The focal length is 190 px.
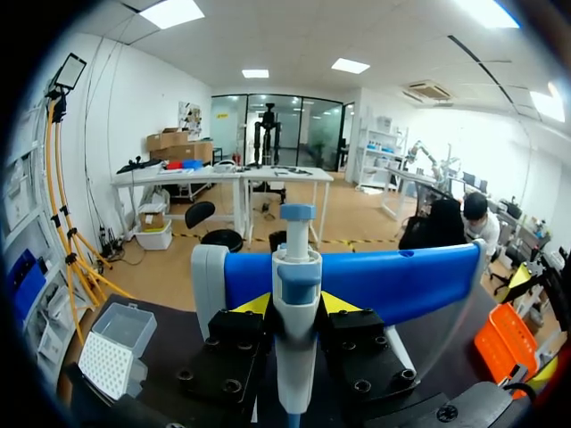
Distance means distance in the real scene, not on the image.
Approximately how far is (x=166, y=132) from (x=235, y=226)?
250.5cm

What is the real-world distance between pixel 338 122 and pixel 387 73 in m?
2.786

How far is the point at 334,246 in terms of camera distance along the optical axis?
2007 mm

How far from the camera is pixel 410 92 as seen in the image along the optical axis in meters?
2.809

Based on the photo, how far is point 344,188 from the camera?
13.332 ft

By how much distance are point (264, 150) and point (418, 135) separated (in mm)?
4187

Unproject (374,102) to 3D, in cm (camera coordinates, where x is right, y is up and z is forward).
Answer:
(191.0, 291.8, 358.0)

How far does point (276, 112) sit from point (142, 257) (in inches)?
197.70

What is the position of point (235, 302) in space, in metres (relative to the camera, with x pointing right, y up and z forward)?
(-0.039, -0.052, 0.111)

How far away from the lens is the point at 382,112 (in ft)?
12.085

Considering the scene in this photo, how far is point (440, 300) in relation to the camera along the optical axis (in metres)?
0.139

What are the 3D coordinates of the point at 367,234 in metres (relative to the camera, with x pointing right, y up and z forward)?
(0.922, -0.137, 2.293)

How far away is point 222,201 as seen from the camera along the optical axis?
291.3cm

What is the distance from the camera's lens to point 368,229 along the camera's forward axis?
2.408 m

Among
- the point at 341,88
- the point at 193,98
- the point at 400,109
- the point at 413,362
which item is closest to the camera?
the point at 413,362

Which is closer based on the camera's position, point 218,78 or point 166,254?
point 166,254

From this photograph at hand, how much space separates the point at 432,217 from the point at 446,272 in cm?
115.3

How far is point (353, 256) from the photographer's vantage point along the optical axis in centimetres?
12.8

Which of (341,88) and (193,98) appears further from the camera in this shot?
(341,88)

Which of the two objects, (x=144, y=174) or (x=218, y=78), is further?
(x=218, y=78)

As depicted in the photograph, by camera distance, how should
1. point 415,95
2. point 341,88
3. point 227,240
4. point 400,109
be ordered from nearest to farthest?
point 227,240 < point 415,95 < point 400,109 < point 341,88

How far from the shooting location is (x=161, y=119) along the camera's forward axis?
7.728 feet

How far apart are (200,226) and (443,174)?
358.7 centimetres
